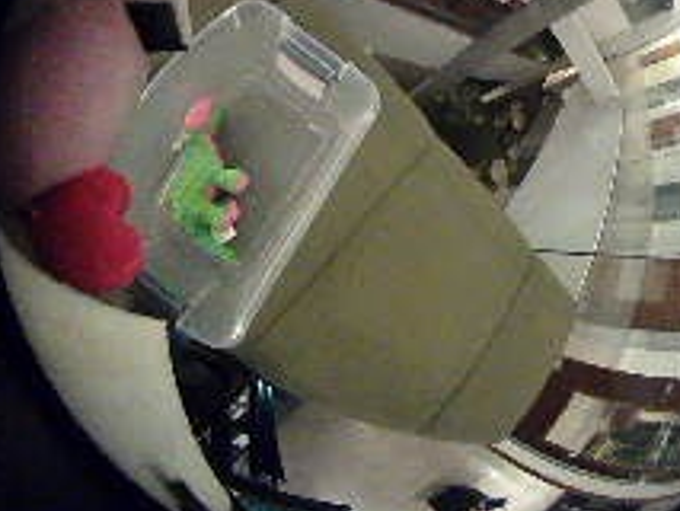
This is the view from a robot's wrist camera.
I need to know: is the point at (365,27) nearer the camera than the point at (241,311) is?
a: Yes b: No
b
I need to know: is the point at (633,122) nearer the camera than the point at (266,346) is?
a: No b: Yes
a
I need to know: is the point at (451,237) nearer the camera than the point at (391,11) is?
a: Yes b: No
a
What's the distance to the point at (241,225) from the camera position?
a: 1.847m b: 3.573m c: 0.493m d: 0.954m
c
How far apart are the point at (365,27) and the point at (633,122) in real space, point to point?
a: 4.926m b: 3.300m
a
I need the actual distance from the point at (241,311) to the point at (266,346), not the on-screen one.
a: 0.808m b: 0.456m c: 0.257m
c
